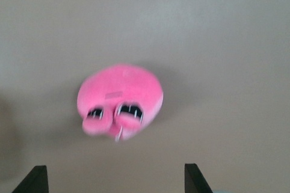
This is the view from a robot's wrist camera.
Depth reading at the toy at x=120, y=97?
About 17.9 in.
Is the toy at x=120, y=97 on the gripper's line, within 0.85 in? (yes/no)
Yes.
